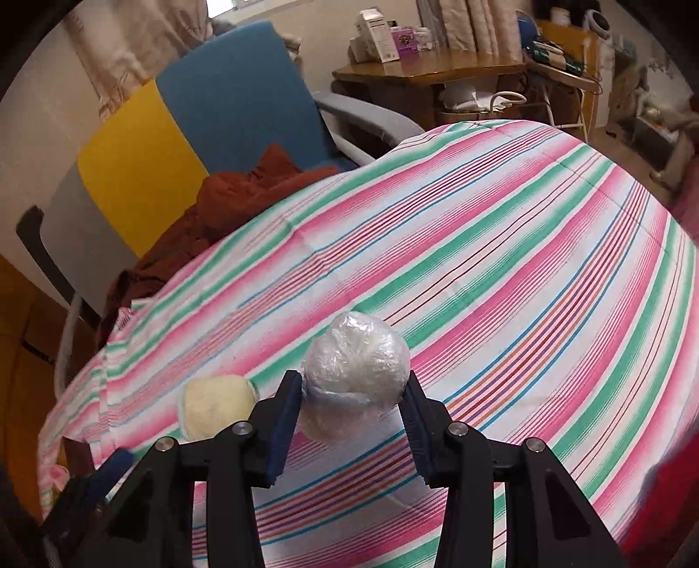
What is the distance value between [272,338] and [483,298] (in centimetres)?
18.0

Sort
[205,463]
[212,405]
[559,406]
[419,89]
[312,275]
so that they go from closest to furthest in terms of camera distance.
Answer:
[205,463] → [559,406] → [212,405] → [312,275] → [419,89]

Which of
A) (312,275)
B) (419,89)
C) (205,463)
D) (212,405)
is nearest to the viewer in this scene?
(205,463)

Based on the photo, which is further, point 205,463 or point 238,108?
point 238,108

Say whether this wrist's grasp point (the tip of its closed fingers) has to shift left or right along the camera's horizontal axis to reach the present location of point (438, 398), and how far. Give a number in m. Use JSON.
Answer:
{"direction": "right", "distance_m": 0.059}

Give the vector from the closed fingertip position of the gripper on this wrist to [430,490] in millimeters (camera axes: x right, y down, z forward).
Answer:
(51, 81, 8)

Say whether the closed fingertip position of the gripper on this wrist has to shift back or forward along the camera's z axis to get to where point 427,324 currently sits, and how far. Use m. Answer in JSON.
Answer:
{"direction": "forward", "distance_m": 0.067}

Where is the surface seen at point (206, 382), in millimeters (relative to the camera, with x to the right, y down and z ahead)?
(-110, 59, 182)

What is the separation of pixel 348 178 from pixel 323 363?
0.26 meters

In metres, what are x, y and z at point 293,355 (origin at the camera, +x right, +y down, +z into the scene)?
(-0.046, 0.040, 0.218)

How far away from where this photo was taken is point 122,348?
11.73 inches

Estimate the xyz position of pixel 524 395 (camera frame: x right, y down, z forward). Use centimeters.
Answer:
(11.9, 6.0, 14.6)

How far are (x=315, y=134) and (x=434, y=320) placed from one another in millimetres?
741

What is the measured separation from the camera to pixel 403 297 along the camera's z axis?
0.21m

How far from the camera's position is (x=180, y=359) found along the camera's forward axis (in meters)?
0.25

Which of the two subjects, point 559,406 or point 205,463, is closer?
point 205,463

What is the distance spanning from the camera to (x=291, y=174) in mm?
530

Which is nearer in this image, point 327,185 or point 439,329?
point 439,329

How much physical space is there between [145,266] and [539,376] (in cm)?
84.3

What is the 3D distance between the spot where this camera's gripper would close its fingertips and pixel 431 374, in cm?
7.5

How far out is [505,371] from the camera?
0.525 feet

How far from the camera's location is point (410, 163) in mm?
292

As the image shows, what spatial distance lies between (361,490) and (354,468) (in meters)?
0.02

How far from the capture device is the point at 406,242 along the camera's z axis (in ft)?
0.78

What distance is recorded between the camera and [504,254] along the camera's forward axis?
0.664ft

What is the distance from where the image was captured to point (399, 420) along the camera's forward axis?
0.17 metres

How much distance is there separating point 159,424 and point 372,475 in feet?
0.77
